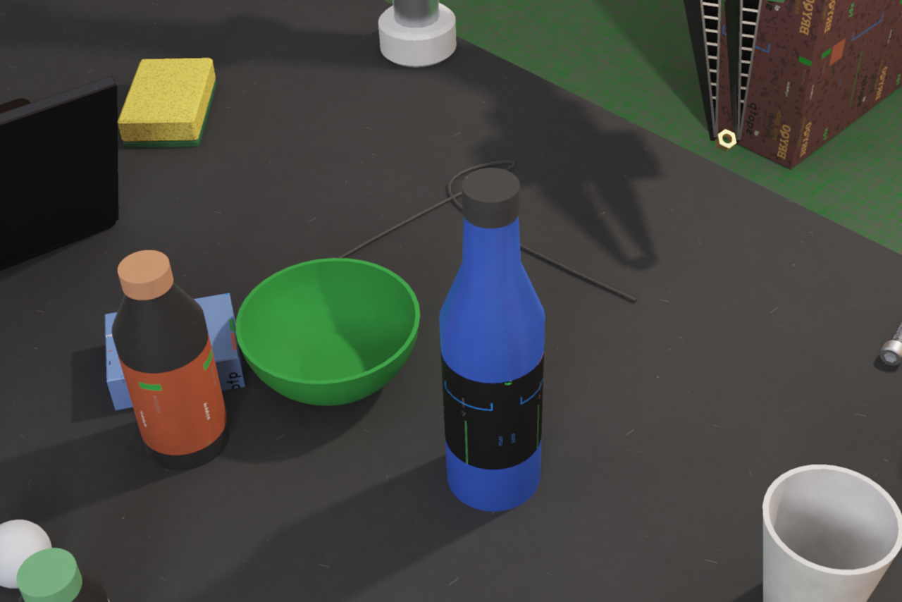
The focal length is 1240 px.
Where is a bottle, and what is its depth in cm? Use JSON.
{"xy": [168, 365], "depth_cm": 74.2}
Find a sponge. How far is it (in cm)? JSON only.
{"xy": [168, 103], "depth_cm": 107.8}
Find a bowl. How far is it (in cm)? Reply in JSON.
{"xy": [328, 330], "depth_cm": 88.9}
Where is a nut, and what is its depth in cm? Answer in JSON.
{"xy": [729, 137], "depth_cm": 89.4}
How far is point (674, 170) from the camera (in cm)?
103.0
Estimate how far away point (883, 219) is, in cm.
198.0
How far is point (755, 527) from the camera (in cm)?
75.7
